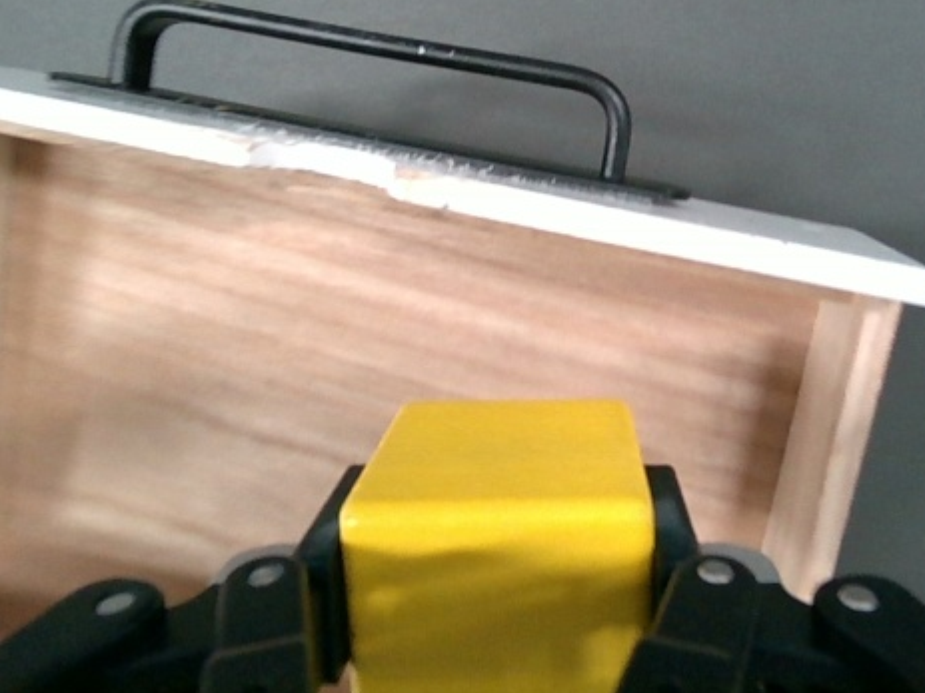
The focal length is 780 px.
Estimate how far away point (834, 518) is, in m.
0.22
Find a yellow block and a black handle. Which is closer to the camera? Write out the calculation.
Yellow block: at (496, 520), depth ≈ 12.3 cm
Black handle: at (146, 20), depth ≈ 24.1 cm
Comparison: 12.3 < 24.1
Answer: yellow block
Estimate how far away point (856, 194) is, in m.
0.36
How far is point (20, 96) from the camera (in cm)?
21.5
